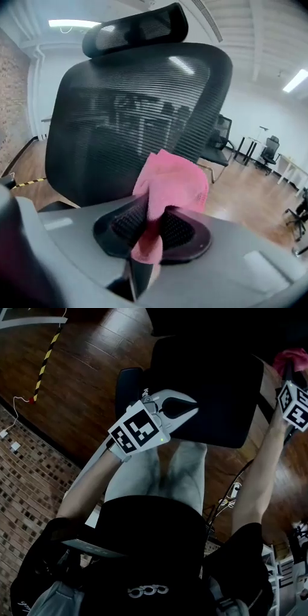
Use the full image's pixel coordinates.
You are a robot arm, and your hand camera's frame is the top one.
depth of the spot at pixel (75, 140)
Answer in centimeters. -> 13.7
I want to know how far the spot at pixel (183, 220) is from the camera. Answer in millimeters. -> 61
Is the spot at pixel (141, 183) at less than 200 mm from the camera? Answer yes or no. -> Yes.
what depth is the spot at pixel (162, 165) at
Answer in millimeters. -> 113
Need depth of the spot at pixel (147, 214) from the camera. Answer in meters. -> 0.090
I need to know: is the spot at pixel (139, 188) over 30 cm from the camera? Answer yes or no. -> No.
